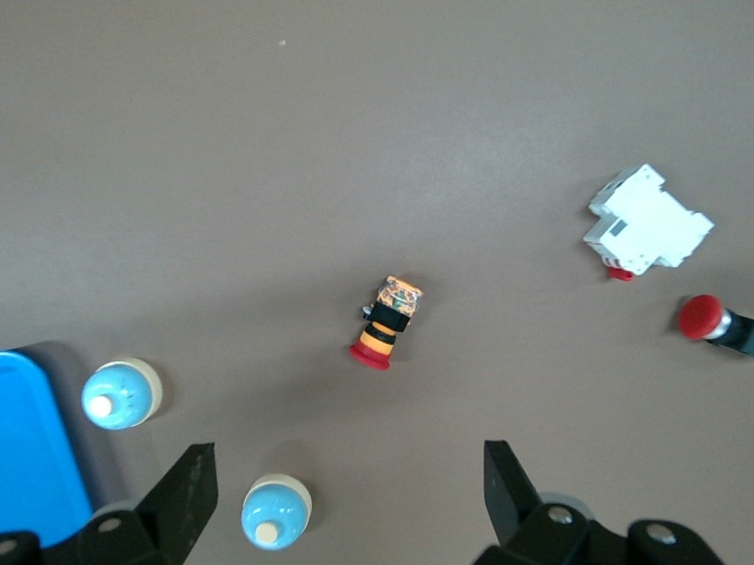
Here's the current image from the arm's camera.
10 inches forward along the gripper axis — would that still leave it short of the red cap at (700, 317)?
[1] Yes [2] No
[2] No
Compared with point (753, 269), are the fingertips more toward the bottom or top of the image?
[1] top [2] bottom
[2] bottom
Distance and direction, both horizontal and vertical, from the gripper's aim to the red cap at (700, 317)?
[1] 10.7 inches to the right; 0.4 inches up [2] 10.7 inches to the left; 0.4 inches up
[1] 10.7 inches to the right; 0.4 inches up
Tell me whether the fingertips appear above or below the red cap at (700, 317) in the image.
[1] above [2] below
[2] below
